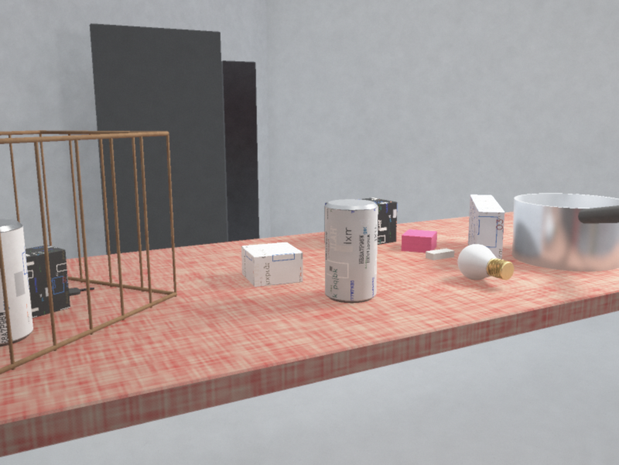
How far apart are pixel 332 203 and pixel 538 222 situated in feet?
1.181

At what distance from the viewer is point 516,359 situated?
269.3cm

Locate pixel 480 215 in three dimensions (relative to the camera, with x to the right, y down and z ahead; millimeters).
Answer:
(254, -25, 870)

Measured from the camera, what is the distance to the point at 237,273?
86.4cm

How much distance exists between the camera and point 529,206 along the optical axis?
2.949 feet

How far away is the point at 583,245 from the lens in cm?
86.1

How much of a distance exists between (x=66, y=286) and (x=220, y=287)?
7.64 inches

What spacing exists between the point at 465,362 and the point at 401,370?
318 millimetres

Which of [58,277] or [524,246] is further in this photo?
[524,246]

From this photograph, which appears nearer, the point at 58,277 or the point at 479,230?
the point at 58,277

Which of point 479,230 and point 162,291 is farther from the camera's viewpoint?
point 479,230

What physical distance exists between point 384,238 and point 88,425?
0.678 metres

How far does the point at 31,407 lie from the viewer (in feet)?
1.542

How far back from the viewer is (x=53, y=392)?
0.495 meters

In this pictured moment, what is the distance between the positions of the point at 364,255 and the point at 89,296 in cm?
31.8

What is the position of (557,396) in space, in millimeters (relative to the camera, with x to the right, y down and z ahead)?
(991, 654, 2336)

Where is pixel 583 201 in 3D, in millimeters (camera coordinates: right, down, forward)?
(466, -52, 997)

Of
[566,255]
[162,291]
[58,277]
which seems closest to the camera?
[58,277]

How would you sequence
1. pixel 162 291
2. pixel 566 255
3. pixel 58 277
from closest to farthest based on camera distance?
pixel 58 277 → pixel 162 291 → pixel 566 255

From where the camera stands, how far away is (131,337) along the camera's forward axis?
2.025 ft

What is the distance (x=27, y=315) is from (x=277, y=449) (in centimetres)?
151.4

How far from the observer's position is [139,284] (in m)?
0.810

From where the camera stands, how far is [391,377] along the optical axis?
251.4 centimetres
